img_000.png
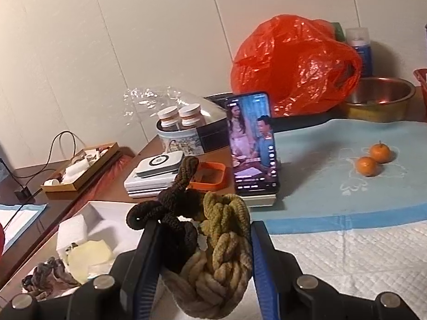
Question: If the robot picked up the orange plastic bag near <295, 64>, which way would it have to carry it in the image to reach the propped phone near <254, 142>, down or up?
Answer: down

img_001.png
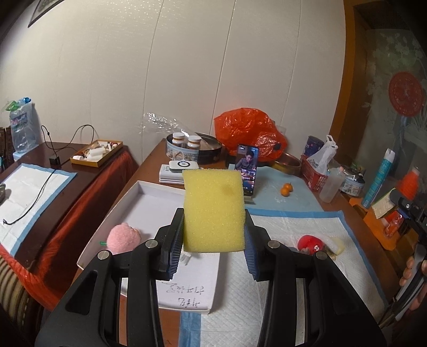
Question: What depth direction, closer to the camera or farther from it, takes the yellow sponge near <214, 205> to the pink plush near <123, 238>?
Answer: farther

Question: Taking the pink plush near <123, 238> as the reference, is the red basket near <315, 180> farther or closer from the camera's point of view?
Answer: farther

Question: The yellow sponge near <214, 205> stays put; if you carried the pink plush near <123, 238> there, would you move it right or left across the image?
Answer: right

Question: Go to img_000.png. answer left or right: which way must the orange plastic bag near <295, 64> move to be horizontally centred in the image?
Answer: left

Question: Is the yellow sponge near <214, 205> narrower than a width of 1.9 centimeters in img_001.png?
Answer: no

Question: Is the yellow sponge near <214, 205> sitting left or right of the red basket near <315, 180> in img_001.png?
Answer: left

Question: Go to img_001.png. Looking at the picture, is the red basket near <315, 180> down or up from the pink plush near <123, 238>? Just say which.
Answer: up

